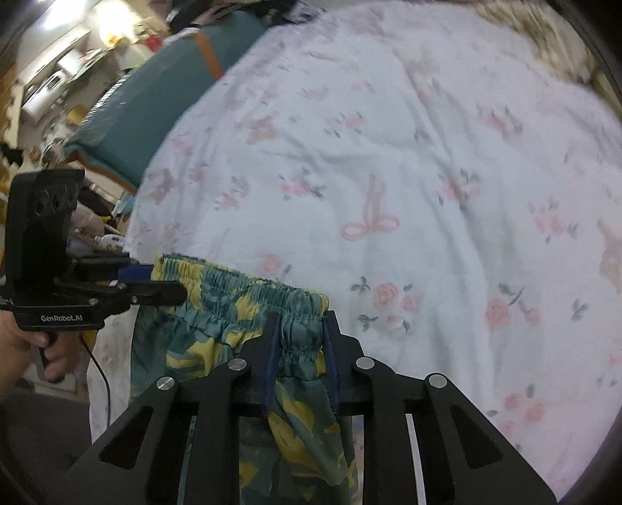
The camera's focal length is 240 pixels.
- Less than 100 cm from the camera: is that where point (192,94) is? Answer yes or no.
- yes
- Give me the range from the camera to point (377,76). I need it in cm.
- approximately 26.4 cm
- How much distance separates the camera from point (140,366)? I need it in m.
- approximately 0.155 m
